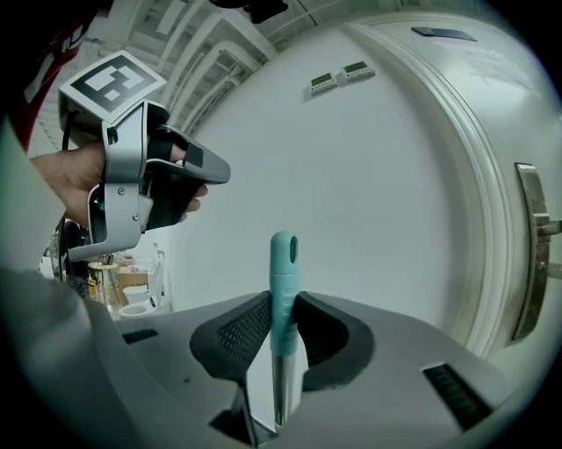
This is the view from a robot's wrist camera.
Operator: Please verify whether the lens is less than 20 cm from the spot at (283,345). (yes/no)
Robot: yes
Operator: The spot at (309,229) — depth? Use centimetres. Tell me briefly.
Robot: In camera coordinates, the spot at (309,229) has a depth of 26.6 cm.
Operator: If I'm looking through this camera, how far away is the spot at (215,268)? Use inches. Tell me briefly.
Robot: The spot at (215,268) has a depth from the camera of 18.9 in.
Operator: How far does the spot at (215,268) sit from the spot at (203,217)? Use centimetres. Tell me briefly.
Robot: The spot at (203,217) and the spot at (215,268) sit about 29.4 cm from each other.
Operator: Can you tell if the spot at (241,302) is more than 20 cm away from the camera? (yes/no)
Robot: no
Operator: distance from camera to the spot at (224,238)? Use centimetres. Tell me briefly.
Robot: The camera is separated from the spot at (224,238) by 46.2 cm.
